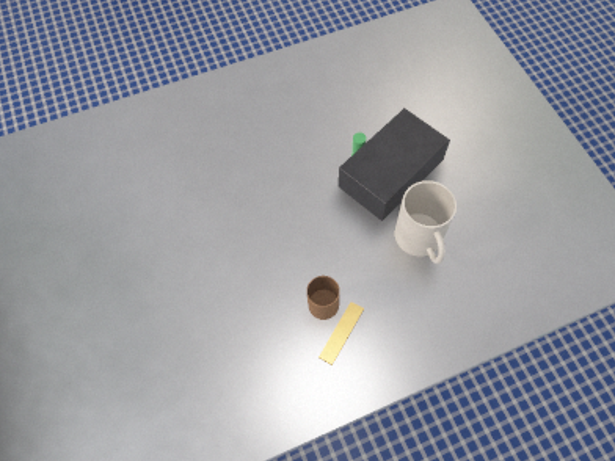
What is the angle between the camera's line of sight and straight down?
28 degrees
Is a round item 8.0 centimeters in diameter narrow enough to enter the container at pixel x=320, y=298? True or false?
false
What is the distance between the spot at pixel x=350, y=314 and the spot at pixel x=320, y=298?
5.5 centimeters
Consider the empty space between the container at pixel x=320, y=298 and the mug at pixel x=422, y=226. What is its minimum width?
14.0 centimeters
